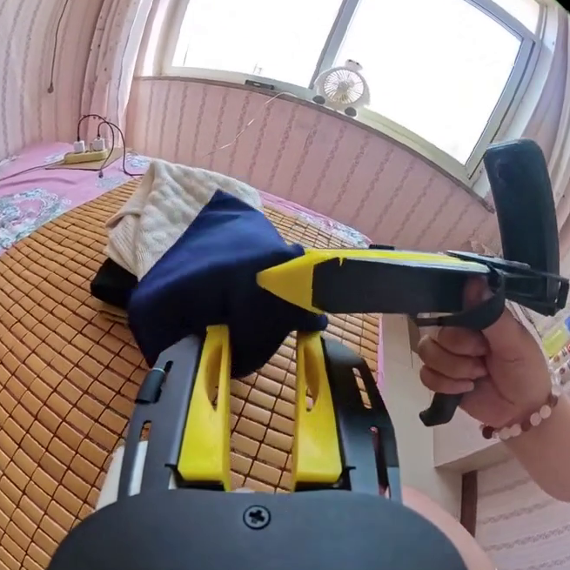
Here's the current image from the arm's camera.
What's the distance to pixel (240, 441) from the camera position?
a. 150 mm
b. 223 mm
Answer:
b
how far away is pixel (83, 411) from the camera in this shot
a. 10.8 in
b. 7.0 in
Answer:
b
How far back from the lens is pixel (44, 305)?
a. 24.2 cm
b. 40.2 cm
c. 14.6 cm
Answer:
a
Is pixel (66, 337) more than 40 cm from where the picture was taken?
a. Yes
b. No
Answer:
b
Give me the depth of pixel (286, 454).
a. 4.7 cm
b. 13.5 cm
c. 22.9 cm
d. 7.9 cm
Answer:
c
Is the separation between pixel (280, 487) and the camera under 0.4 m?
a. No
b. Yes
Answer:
b
